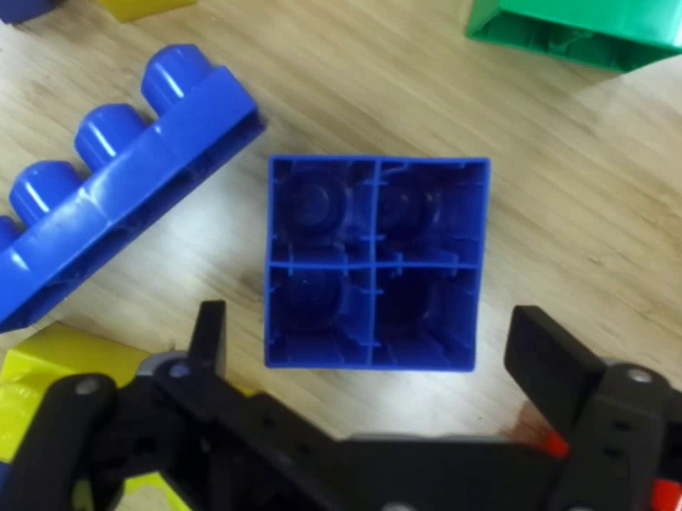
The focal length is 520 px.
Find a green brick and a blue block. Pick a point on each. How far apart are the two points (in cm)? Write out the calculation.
Green brick: pixel (614, 34), depth: about 16.7 cm
Blue block: pixel (374, 256), depth: about 15.0 cm
Gap across the image: about 10.7 cm
Depth gap = 16.7 - 15.0 = 1.7 cm
Straight-line distance = sqrt(gap across the image^2 + depth gap^2) = sqrt(10.7^2 + 1.7^2) = 10.8 cm
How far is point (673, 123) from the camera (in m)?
0.201
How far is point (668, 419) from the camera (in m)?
0.107
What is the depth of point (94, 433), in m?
0.097
